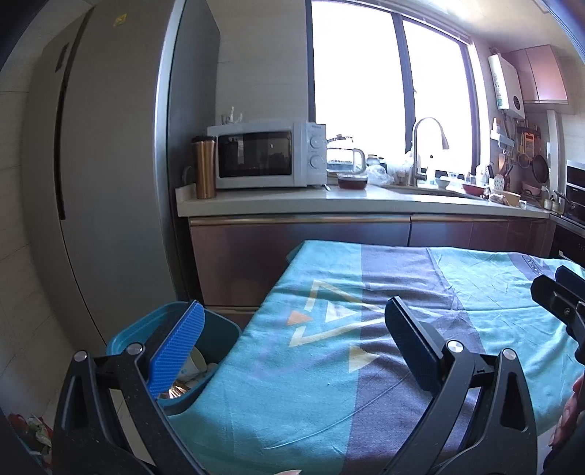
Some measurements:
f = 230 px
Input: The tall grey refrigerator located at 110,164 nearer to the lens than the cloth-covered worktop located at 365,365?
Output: No.
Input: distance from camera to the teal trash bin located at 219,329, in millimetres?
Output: 341 millimetres.
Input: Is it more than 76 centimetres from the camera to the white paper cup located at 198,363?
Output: No.
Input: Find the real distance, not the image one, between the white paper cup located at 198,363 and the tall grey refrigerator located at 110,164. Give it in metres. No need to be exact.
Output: 0.57 metres.
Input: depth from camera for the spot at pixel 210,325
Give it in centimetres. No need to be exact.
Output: 35 centimetres.
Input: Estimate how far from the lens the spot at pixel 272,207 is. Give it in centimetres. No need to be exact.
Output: 63 centimetres.
